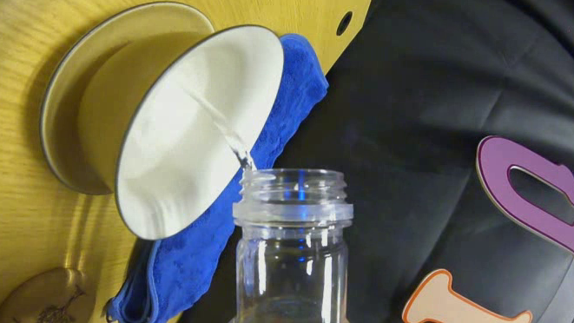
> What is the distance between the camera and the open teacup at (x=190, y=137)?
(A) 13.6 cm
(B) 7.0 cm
(A) 13.6 cm
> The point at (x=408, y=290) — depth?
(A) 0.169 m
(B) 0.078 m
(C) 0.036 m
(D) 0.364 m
(D) 0.364 m
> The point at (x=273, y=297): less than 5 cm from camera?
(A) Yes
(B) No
(B) No
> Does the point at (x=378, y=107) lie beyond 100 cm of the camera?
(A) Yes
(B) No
(B) No
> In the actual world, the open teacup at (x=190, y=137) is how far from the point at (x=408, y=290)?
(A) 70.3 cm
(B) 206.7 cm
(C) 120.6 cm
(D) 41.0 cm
(D) 41.0 cm
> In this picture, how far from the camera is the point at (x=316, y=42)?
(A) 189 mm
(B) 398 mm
(B) 398 mm
